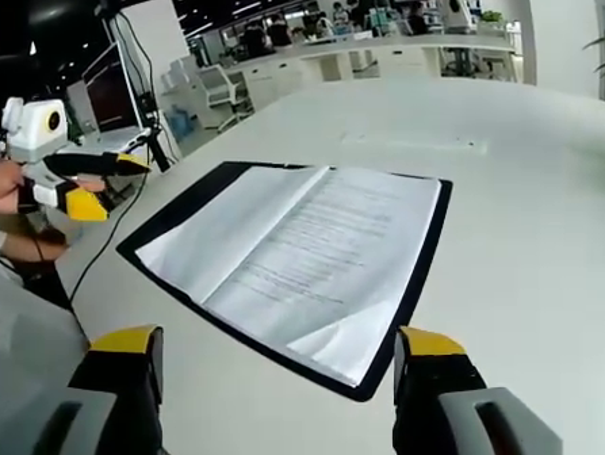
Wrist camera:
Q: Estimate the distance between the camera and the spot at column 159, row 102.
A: Its depth is about 3.63 m.
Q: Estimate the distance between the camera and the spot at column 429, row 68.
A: Its depth is about 2.07 m.
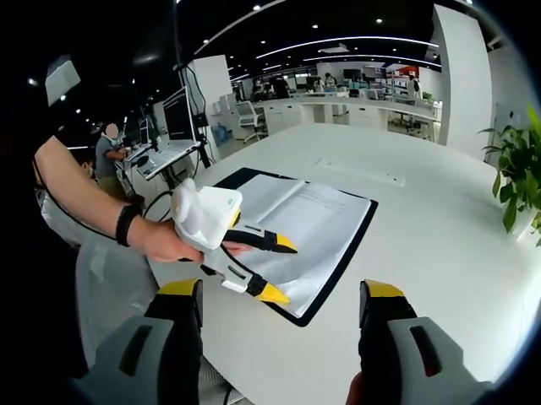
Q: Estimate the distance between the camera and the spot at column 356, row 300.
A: Its depth is about 0.22 m.
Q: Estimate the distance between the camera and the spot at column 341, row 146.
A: Its depth is about 0.69 m.
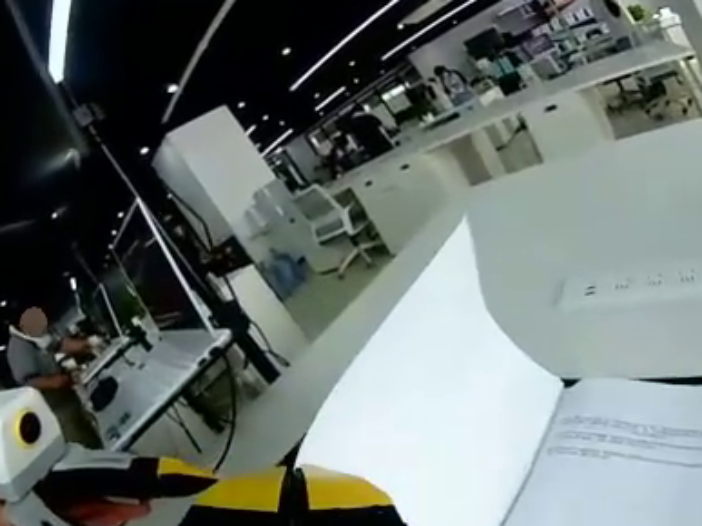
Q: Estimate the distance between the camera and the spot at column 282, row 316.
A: Its depth is about 2.08 m.
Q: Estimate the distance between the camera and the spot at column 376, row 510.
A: Its depth is about 0.08 m.
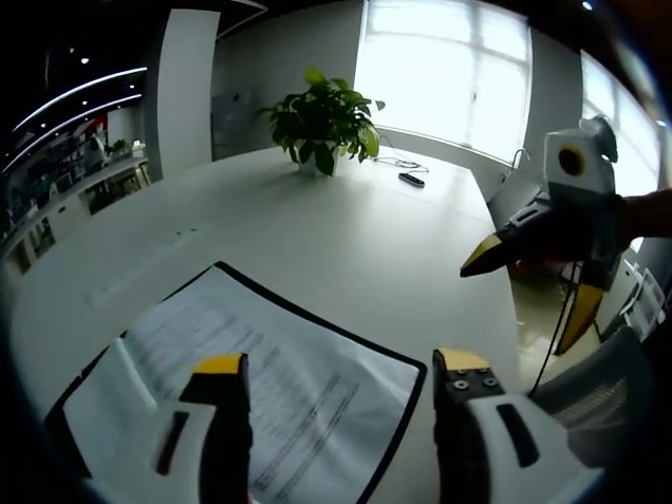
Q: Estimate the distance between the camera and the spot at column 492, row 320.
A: Its depth is about 0.25 m.
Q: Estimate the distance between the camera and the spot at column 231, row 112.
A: Its depth is about 2.42 m.
